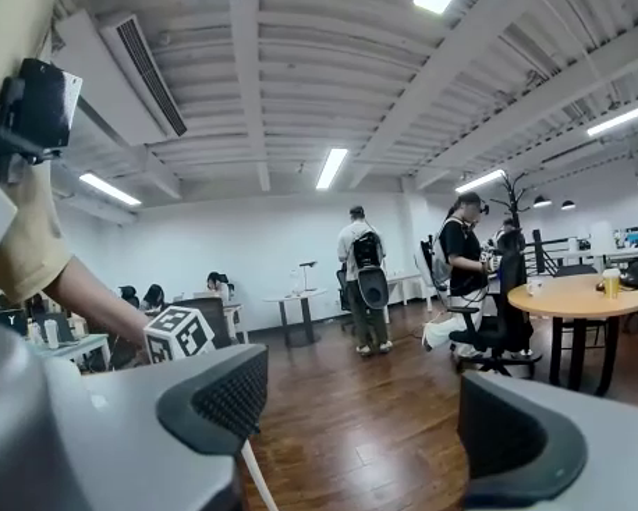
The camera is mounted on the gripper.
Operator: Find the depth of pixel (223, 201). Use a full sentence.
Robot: In camera coordinates, pixel (223, 201) has a depth of 3.75 m.
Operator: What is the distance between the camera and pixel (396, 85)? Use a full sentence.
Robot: The depth of pixel (396, 85) is 1.78 m.
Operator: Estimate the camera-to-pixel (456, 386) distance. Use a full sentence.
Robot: The range from the camera to pixel (456, 386) is 1.24 m.
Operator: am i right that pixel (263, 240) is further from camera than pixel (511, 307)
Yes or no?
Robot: Yes.
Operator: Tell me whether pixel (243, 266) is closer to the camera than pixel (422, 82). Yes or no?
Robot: No.
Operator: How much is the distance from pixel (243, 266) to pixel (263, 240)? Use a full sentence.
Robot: A string stretched from pixel (243, 266) to pixel (263, 240) would measure 0.59 m.
